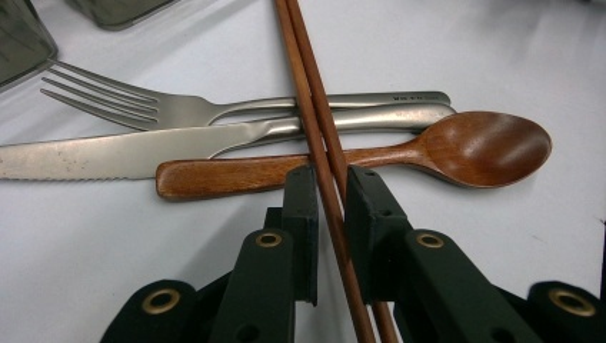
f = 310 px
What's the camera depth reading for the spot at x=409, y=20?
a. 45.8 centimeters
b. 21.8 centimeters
b. 21.8 centimeters

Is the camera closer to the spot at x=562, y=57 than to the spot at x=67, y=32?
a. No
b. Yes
a. No

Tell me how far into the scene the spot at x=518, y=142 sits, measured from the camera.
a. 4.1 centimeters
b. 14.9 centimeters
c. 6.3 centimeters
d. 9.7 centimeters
b. 14.9 centimeters

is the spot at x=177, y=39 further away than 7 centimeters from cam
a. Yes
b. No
a. Yes

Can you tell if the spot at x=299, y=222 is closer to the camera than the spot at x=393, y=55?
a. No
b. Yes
b. Yes

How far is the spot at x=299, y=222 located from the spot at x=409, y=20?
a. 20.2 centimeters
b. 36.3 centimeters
a. 20.2 centimeters

